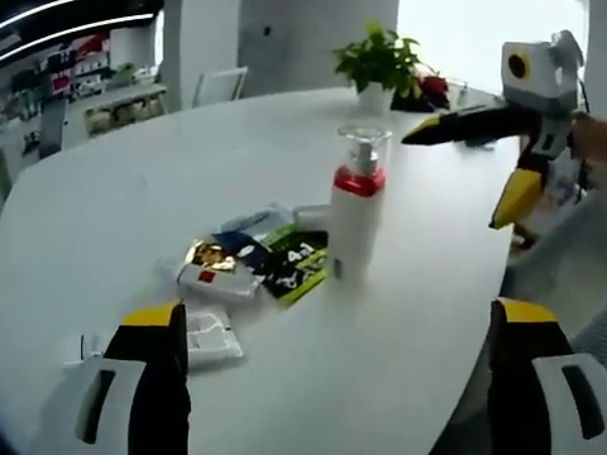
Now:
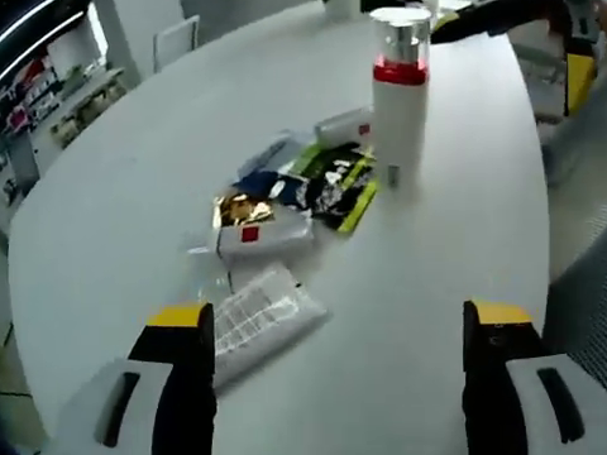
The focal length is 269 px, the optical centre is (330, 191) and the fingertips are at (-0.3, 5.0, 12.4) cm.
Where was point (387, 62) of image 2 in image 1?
[347, 172]
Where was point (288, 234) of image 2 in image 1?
[235, 288]
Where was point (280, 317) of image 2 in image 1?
[202, 348]
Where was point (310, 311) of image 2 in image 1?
[228, 351]
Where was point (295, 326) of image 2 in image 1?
[205, 358]
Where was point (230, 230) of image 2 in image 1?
[194, 268]
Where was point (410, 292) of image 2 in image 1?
[320, 367]
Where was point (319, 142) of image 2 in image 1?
[295, 223]
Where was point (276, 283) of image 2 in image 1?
[211, 320]
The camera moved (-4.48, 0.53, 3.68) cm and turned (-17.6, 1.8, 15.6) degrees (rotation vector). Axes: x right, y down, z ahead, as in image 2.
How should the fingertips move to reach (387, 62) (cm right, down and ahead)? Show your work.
In image 1: (347, 172)
Lens distortion: too large to triangulate
Depth by eye ≈ 16.2 cm
Right of the camera ≈ 3.8 cm
Down from the camera ≈ -8.6 cm
Offset = (right, down, depth) − fingertips = (3.8, -8.6, 16.2) − (-0.3, 5.0, 12.4) = (4.1, -13.6, 3.8) cm
If I closed now, would that point be between the fingertips? no
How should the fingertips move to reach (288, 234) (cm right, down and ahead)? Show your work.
In image 1: (235, 288)
Lens distortion: too large to triangulate
Depth by eye ≈ 20.6 cm
Right of the camera = (x − centre x) × depth / focal length = (288 − 330) × 20.6 / 269 = -3.2 cm
Down from the camera = (y − centre y) × depth / focal length = (234 − 191) × 20.6 / 269 = 3.3 cm
Offset = (right, down, depth) − fingertips = (-3.2, 3.3, 20.6) − (-0.3, 5.0, 12.4) = (-2.9, -1.7, 8.2) cm
If I closed now, would that point be between the fingertips? no
